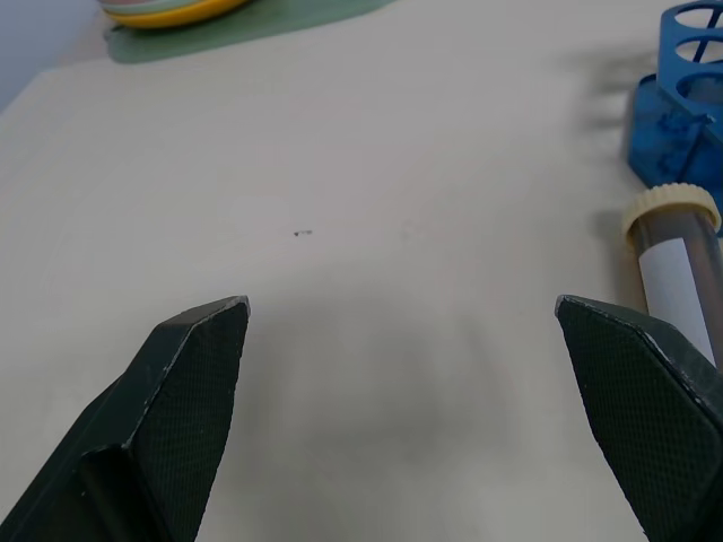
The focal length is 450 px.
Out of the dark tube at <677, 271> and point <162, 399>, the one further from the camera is the dark tube at <677, 271>.
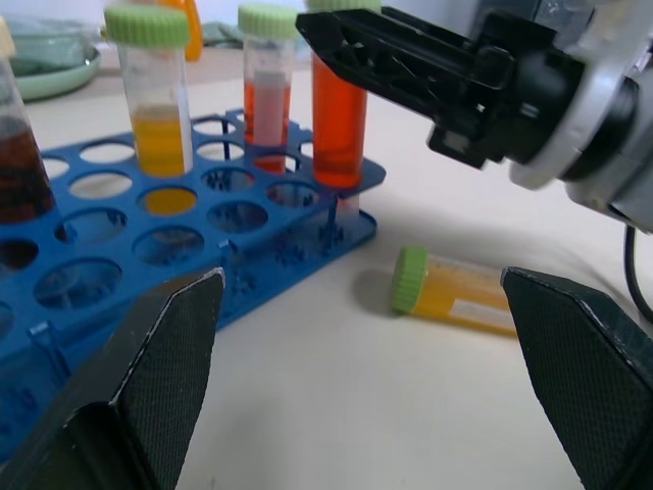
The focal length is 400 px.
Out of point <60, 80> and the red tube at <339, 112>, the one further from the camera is point <60, 80>.
